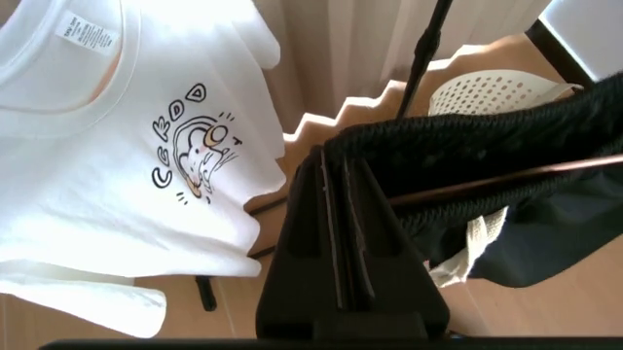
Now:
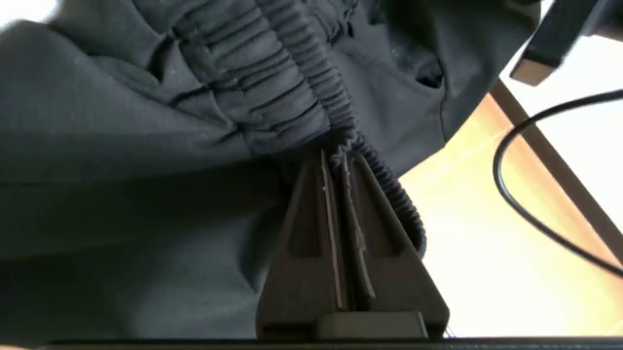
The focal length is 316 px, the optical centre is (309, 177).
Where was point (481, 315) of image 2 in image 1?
out of view
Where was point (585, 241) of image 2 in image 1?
out of view
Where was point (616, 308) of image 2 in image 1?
out of view
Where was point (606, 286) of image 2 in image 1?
out of view
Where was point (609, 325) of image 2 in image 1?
out of view
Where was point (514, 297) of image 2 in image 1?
out of view
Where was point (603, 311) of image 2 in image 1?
out of view
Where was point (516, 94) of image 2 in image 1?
out of view
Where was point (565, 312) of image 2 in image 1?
out of view
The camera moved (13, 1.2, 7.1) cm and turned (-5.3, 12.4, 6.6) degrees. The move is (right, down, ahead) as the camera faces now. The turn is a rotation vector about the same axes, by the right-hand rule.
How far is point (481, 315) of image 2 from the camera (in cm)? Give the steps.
Same point in image 1: out of view, so can't triangulate
Estimated depth ≈ 111.9 cm
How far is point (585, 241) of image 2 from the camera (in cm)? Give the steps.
Same point in image 1: out of view, so can't triangulate
Estimated depth ≈ 122.2 cm
